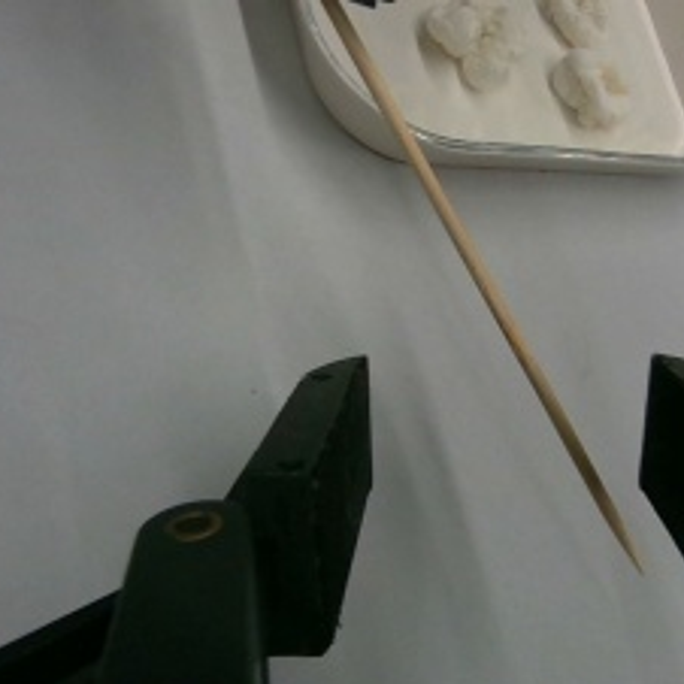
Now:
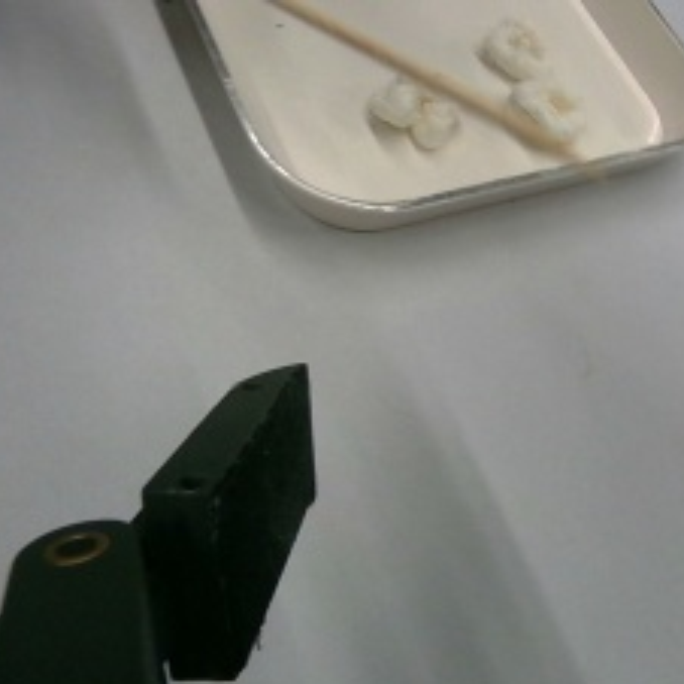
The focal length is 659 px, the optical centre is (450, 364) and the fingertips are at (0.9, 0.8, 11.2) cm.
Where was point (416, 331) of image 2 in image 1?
[427, 286]
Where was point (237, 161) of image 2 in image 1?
[265, 29]
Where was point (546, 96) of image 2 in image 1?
[600, 71]
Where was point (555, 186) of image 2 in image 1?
[587, 168]
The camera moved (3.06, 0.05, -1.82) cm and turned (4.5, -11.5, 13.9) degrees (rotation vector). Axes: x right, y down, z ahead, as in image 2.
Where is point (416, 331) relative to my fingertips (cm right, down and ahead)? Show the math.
Match in image 1: (427, 286)
Lens distortion: small
With the camera's turn undone = (427, 286) rotated by (-4.5, 11.5, -13.9) degrees = (547, 329)
Parallax in x = 547 - 416 = 131 px
Pixels from centre = 547 - 450 = 97 px
Depth = (focal length * move right - pixels from centre * move ahead) / parallax = (659 * 3.06 - 97 * (-1.82)) / 131 = (2016.54 - (-176.54)) / 131 = 2193.08 / 131 = 16.7 cm
Right of the camera = (x - centre x) * depth / focal length = (416 - 450) * 16.7 / 659 = -0.9 cm
Down from the camera = (y - centre y) * depth / focal length = (331 - 364) * 16.7 / 659 = -0.8 cm
From the fingertips = (right, down, depth) - fingertips = (-0.9, -0.8, 16.7) - (0.9, 0.8, 11.2) = (-1.8, -1.6, 5.5) cm
Between the fingers? no
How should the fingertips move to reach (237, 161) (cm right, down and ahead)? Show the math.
Match in image 1: (265, 29)
Lens distortion: small
With the camera's turn undone = (265, 29) rotated by (-4.5, 11.5, -13.9) degrees = (342, 139)
Parallax in x = 342 - 237 = 105 px
Pixels from centre = 342 - 450 = -108 px
Depth = (focal length * move right - pixels from centre * move ahead) / parallax = (659 * 3.06 - (-108) * (-1.82)) / 105 = (2016.54 - 196.56) / 105 = 1819.98 / 105 = 17.3 cm
Right of the camera = (x - centre x) * depth / focal length = (237 - 450) * 17.3 / 659 = -5.6 cm
Down from the camera = (y - centre y) * depth / focal length = (161 - 364) * 17.3 / 659 = -5.3 cm
From the fingertips = (right, down, depth) - fingertips = (-5.6, -5.3, 17.3) - (0.9, 0.8, 11.2) = (-6.5, -6.1, 6.1) cm
Between the fingers? no
